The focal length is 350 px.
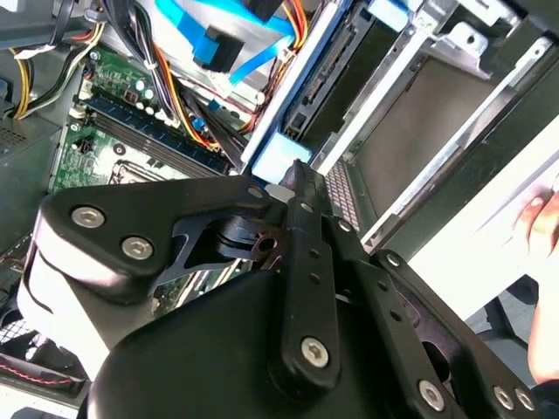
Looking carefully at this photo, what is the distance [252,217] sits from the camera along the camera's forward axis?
116 millimetres

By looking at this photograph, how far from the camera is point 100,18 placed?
0.25 meters

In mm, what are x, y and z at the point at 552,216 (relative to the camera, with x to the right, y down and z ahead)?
(274, 9, 342)

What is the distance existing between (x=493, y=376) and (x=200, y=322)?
0.245ft

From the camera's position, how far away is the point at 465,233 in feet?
1.26

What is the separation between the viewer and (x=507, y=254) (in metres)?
0.40

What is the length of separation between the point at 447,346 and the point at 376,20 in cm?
13.0

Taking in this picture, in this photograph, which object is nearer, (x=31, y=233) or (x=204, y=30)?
(x=204, y=30)

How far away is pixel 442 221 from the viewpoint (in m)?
0.17

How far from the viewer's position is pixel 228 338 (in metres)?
0.07

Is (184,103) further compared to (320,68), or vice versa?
(184,103)

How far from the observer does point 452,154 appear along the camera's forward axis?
16.2 cm

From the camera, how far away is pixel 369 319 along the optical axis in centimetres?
8.6

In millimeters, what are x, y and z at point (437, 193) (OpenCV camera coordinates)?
(76, -6, 166)

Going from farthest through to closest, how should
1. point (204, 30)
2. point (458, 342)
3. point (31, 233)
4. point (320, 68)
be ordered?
1. point (31, 233)
2. point (320, 68)
3. point (204, 30)
4. point (458, 342)

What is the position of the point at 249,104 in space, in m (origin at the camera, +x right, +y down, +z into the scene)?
(-0.025, -0.088, 0.298)

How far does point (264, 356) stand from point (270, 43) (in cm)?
28.3

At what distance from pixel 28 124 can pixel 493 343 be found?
0.76m

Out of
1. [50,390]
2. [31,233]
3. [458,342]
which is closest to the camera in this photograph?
[458,342]

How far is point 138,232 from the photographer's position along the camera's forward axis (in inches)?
3.10

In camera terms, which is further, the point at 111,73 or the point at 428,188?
the point at 111,73

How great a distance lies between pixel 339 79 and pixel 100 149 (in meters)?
0.27

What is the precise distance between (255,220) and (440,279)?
14.89 inches
